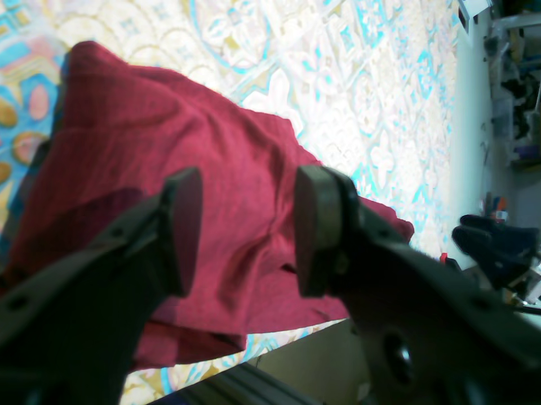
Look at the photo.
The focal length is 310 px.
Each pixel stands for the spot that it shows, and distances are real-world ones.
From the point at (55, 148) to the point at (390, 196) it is 46cm.
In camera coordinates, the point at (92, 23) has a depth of 17cm.
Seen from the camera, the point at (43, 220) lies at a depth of 13cm.
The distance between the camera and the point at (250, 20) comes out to 26cm.
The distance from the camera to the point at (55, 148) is 14cm.
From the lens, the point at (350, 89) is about 39cm away.
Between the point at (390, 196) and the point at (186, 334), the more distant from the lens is the point at (390, 196).
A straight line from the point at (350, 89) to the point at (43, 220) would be 36cm long.
